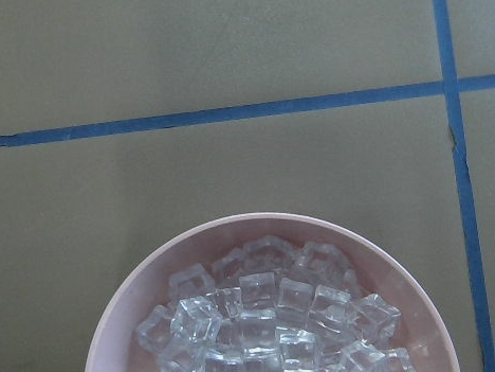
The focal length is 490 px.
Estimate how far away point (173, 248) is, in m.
0.276
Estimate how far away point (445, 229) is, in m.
0.355
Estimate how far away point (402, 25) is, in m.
0.367
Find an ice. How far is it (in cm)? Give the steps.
Location: (153, 335)
Edge pixels: (142, 347), (171, 310)
Apparent size = √((171 - 142)² + (347 - 310)²) = 47 px
True size ≈ 3.0 cm
Distance = focal length × true size / apparent size = 490 × 3.0 / 47 = 31.3 cm
